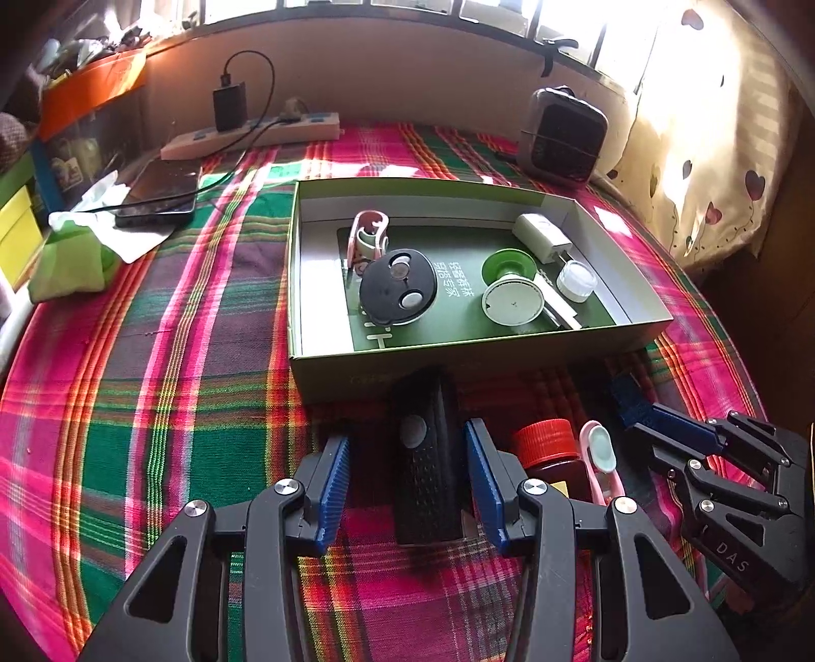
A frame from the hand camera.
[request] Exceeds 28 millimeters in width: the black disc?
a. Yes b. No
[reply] a
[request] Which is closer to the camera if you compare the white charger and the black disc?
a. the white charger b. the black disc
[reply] b
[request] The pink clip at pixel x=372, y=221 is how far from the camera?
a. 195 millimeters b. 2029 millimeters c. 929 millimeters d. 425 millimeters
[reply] a
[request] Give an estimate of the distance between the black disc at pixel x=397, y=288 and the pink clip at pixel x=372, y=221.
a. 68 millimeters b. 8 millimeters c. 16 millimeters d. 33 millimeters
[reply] a
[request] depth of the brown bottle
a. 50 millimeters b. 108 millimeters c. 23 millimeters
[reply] b
